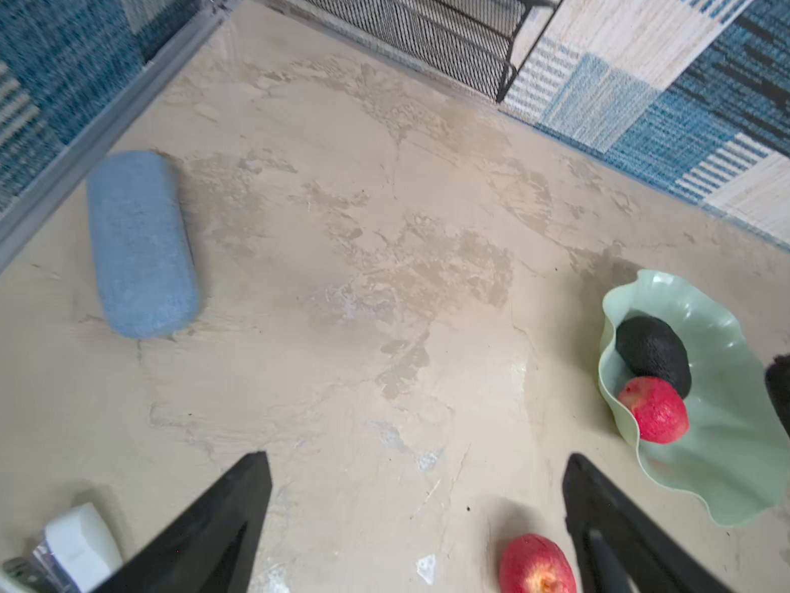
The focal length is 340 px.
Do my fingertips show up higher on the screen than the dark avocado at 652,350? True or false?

false

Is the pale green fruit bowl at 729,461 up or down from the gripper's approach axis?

down

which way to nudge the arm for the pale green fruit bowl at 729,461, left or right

right

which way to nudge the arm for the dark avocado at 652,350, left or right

right

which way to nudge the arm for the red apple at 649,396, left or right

right

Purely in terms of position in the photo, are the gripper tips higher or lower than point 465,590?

higher

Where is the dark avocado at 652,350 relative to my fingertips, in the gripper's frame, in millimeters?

right by 255; down by 133; forward by 223

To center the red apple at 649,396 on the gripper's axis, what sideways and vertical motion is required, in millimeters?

right by 232; down by 154

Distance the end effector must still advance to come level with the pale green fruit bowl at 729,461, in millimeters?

168

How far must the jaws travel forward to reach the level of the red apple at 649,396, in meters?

0.183

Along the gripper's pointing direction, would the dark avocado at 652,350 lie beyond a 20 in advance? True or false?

false

